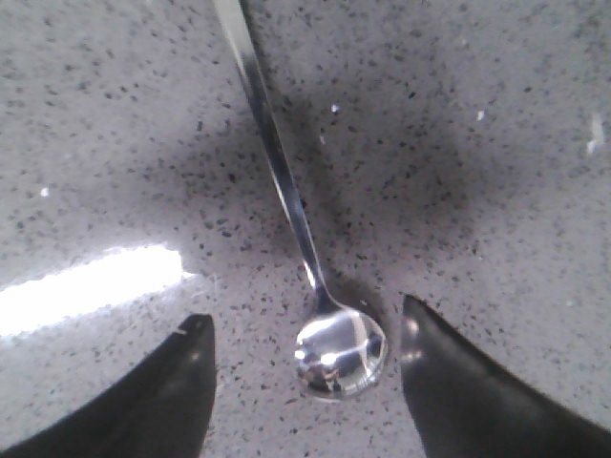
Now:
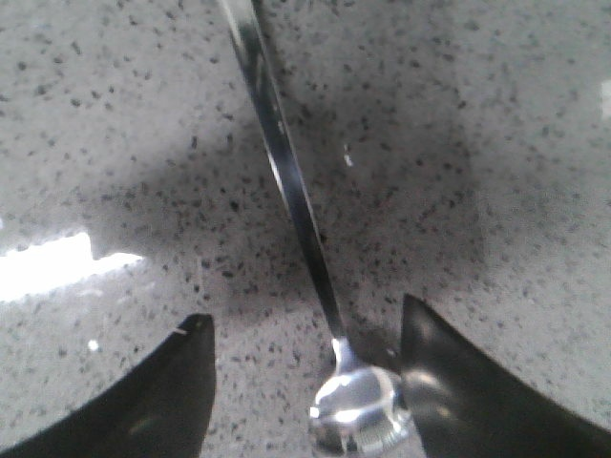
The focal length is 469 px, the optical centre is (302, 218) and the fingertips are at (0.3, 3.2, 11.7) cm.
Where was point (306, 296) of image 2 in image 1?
[291, 253]
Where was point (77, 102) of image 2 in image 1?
[110, 95]
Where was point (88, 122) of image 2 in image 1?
[117, 110]
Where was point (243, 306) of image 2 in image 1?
[240, 261]
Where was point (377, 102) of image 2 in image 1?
[344, 93]
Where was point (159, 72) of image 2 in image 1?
[173, 72]
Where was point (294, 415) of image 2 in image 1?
[284, 358]
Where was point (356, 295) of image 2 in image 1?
[333, 252]
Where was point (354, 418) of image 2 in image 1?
[335, 362]
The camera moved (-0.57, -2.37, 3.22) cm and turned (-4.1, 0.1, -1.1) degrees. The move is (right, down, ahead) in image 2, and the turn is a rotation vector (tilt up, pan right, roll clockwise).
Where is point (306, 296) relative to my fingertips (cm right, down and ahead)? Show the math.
Match in image 1: (291, 253)
Lens distortion: small
With the camera's turn undone = (291, 253) rotated by (4.1, -0.1, 1.1) degrees = (290, 219)
Shift in y = 219 - 296 = -77 px
Pixels from centre = 219 - 218 = 1 px
Depth = (focal length * move down - pixels from centre * move ahead) / shift = (469 * (-2.37) - 1 * 3.22) / (-77) = (-1111.53 - 3.22) / (-77) = -1114.75 / (-77) = 14.5 cm
Right of the camera = (x - centre x) * depth / focal length = (306 - 302) * 14.5 / 469 = 0.1 cm
Down from the camera = (y - centre y) * depth / focal length = (296 - 218) * 14.5 / 469 = 2.4 cm
Offset = (right, down, depth) - fingertips = (0.1, 2.4, 14.5) - (0.3, 3.2, 11.7) = (-0.2, -0.8, 2.8) cm
Would closing now pinch that exact spot? no
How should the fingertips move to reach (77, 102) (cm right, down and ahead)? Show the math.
Match in image 1: (110, 95)
Lens distortion: small
With the camera's turn undone = (110, 95) rotated by (4.1, -0.1, 1.1) degrees = (108, 54)
Shift in y = 54 - 102 = -48 px
Pixels from centre = 54 - 218 = -164 px
Depth = (focal length * move down - pixels from centre * move ahead) / shift = (469 * (-2.37) - (-164) * 3.22) / (-48) = (-1111.53 - (-528.08)) / (-48) = -583.45 / (-48) = 12.2 cm
Right of the camera = (x - centre x) * depth / focal length = (77 - 302) * 12.2 / 469 = -5.9 cm
Down from the camera = (y - centre y) * depth / focal length = (102 - 218) * 12.2 / 469 = -3.0 cm
Offset = (right, down, depth) - fingertips = (-5.9, -3.0, 12.2) - (0.3, 3.2, 11.7) = (-6.2, -6.2, 0.5) cm
Would closing now pinch that exact spot? no
